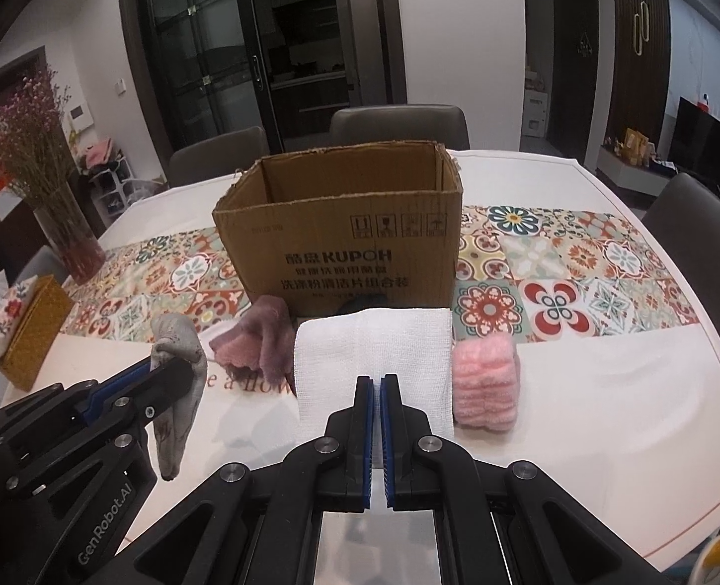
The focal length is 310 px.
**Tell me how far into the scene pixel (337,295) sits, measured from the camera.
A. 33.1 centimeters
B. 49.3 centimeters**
A.

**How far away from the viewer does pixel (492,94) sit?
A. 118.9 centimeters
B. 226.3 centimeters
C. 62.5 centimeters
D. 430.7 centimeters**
A.

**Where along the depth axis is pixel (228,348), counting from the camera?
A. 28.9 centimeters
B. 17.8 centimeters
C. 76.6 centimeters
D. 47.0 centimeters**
A.

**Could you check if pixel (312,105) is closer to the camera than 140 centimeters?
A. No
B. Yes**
A.

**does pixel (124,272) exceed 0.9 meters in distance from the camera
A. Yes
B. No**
B.

